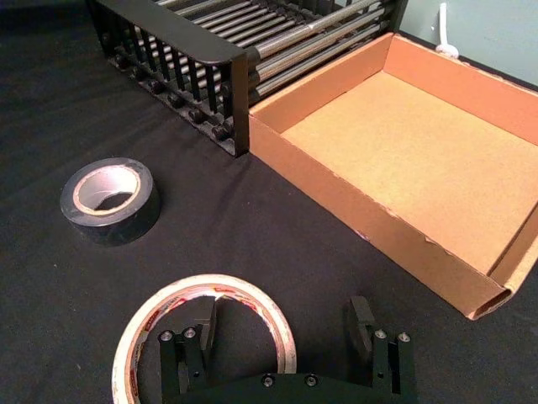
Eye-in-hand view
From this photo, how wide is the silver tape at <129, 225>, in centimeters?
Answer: 5.6 centimeters.
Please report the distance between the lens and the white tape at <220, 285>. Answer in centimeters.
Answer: 19.7 centimeters.
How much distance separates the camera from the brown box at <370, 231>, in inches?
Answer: 8.5 inches.
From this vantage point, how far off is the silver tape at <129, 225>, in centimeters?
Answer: 21.0 centimeters.
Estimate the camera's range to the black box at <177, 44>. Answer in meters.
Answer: 0.213 meters.
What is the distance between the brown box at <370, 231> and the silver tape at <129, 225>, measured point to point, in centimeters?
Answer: 15.6 centimeters.
